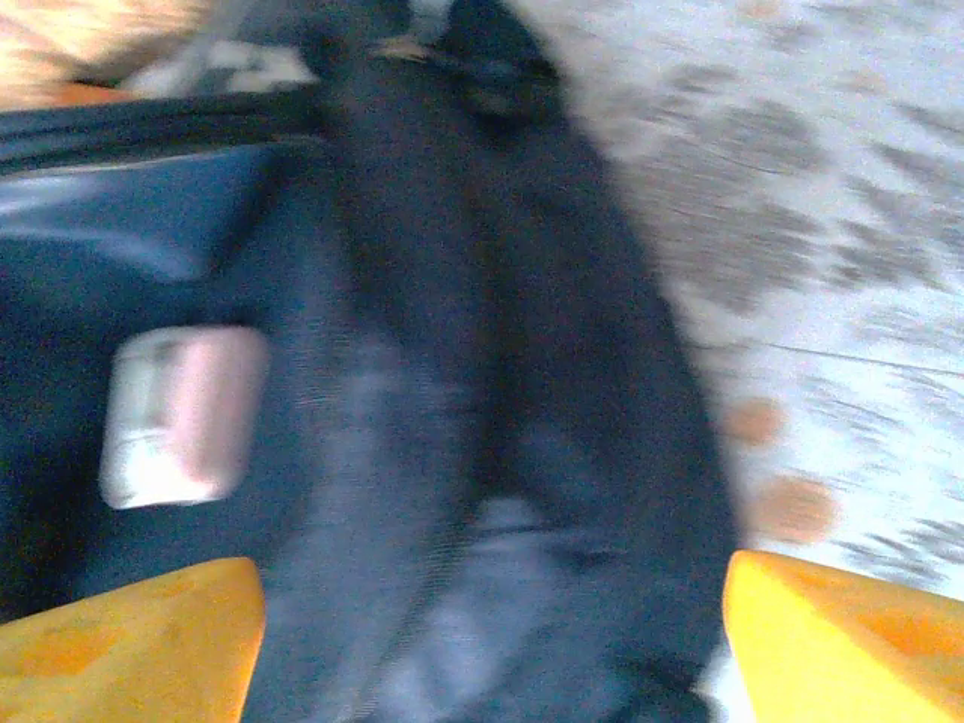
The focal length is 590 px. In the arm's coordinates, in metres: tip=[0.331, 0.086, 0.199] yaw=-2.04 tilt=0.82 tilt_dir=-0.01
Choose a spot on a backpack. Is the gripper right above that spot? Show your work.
Backpack: at (479, 511)
Spot straight below the gripper: (610, 559)
Error right in the image ≈ -0.026 m
Error up in the image ≈ 0.013 m
Image right, in the arm's axes = (cos(yaw), sin(yaw)) = (cos(-2.04), sin(-2.04)) = (-0.452, -0.892)
Image up, in the arm's axes = (-sin(yaw), cos(yaw)) = (0.892, -0.452)
Move = error right × image right + error up × image up = -0.026 × (-0.452, -0.892) + 0.013 × (0.892, -0.452) = (0.023, 0.017) m
Goal = tip + move = (0.331, 0.086) + (0.023, 0.017) = (0.354, 0.103) m
Distance to move = √(0.023² + 0.017²) = 0.029 m
Lined up (within 0.02 m)? 0.029 ≥ 0.02, so no
